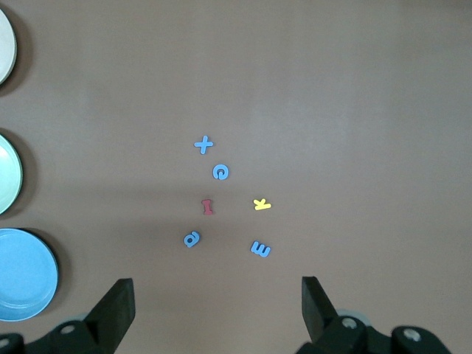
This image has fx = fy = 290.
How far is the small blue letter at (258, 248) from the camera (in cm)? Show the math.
True span ≈ 3.8 cm
Endpoints: (252, 245), (268, 253)
Span in the image = √((268 - 252)² + (253 - 245)²) = 18 px
Depth = focal length × true span / span in the image = 290 × 3.8 / 18 = 61.2 cm
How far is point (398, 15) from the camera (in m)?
0.561
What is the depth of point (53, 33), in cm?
57.6
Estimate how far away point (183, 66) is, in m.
0.577
